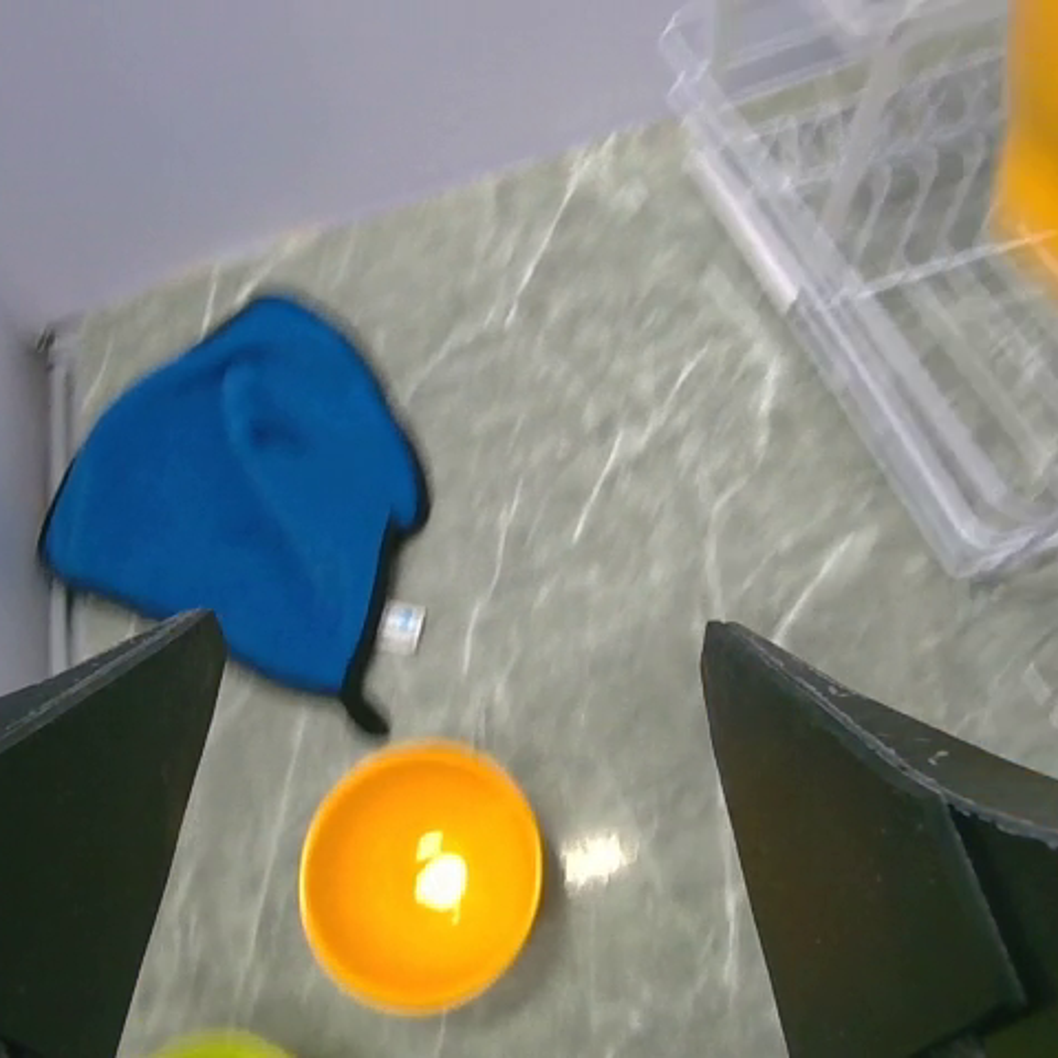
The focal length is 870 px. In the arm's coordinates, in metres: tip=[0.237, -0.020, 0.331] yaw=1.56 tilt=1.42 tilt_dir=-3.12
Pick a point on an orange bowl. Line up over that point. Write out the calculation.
Orange bowl: pixel (419, 860)
Spot straight below the gripper: (592, 902)
Error right in the image ≈ -0.083 m
Error up in the image ≈ 0.017 m
Image right, in the arm's axes = (cos(yaw), sin(yaw)) = (cos(1.56), sin(1.56)) = (0.011, 1.000)
Image up, in the arm's axes = (-sin(yaw), cos(yaw)) = (-1.000, 0.011)
Move = error right × image right + error up × image up = -0.083 × (0.011, 1.000) + 0.017 × (-1.000, 0.011) = (-0.018, -0.083) m
New position = tip + move = (0.237, -0.020) + (-0.018, -0.083) = (0.219, -0.103) m
Distance to move = √((-0.018)² + (-0.083)²) = 0.085 m
Lined up to begin with (within 0.02 m)? 0.085 ≥ 0.02, so no
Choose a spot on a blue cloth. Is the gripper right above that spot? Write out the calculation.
Blue cloth: pixel (247, 486)
Spot straight below the gripper: (592, 902)
Error right in the image ≈ -0.214 m
Error up in the image ≈ 0.254 m
Image right, in the arm's axes = (cos(yaw), sin(yaw)) = (cos(1.56), sin(1.56)) = (0.011, 1.000)
Image up, in the arm's axes = (-sin(yaw), cos(yaw)) = (-1.000, 0.011)
Move = error right × image right + error up × image up = -0.214 × (0.011, 1.000) + 0.254 × (-1.000, 0.011) = (-0.256, -0.211) m
New position = tip + move = (0.237, -0.020) + (-0.256, -0.211) = (-0.019, -0.231) m
Distance to move = √((-0.256)² + (-0.211)²) = 0.332 m
Lined up (within 0.02 m)? 0.332 ≥ 0.02, so no
